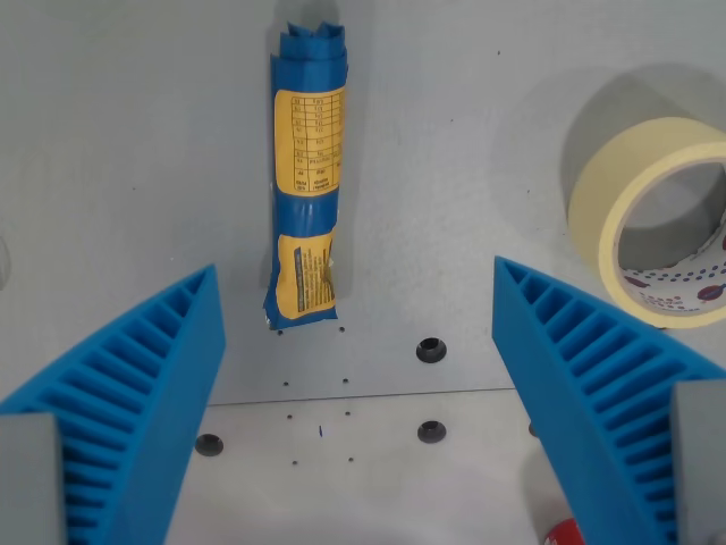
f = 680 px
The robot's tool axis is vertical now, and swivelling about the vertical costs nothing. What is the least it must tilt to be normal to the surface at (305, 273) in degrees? 7
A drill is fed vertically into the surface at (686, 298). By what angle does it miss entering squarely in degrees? 90
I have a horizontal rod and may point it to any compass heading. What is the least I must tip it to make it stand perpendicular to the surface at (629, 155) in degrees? 0
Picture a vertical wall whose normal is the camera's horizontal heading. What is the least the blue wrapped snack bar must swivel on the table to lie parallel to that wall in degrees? 87
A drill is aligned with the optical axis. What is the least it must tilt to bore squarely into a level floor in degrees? 26
